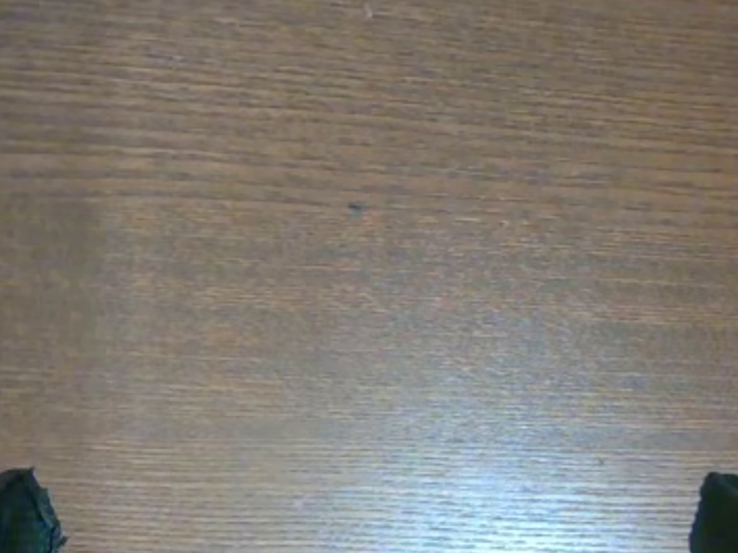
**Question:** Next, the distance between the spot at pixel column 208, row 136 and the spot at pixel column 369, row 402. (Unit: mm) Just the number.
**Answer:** 109

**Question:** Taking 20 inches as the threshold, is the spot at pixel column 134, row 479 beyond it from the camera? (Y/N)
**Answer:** N

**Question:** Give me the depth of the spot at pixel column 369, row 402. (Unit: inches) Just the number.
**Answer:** 9.7

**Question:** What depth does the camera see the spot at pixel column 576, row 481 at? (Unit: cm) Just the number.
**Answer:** 25.7

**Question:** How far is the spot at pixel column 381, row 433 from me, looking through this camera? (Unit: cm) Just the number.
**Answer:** 24.7

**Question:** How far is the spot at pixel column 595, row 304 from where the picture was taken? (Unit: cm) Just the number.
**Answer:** 25.0

